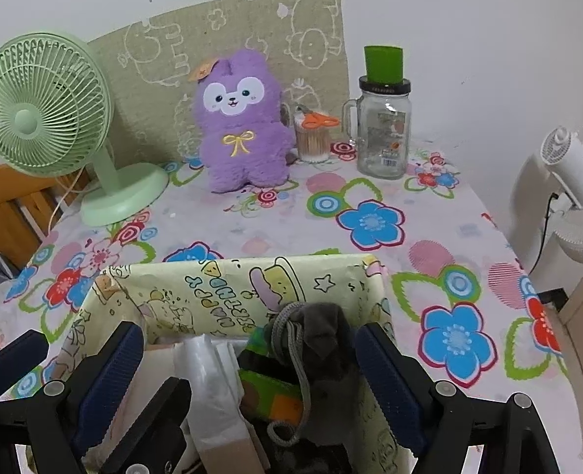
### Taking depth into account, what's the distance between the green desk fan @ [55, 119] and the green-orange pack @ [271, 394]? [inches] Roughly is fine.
14 in.

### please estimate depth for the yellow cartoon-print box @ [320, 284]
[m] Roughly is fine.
0.19 m.

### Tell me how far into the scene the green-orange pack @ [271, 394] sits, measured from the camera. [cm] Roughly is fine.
16 cm.

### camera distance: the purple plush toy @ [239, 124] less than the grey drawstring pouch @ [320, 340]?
No.

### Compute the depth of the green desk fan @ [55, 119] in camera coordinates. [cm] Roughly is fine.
26 cm.

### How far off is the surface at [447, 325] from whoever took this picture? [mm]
240 mm.

